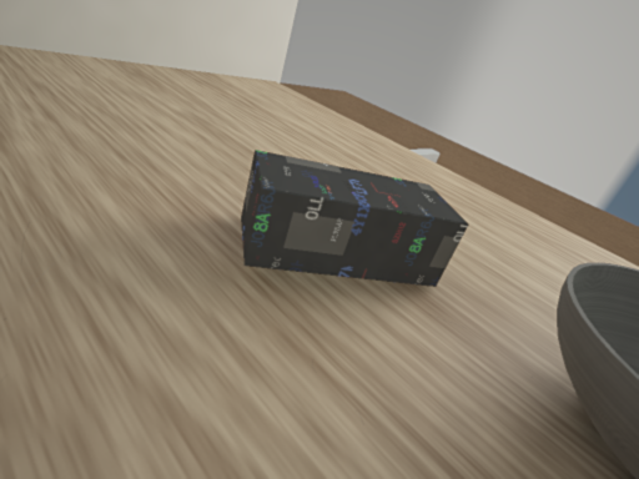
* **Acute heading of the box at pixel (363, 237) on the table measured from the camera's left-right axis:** 12 deg
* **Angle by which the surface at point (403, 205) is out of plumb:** 90 deg
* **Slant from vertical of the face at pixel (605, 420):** 39 deg
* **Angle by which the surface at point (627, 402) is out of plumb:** 18 deg
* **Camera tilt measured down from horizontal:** 29 deg
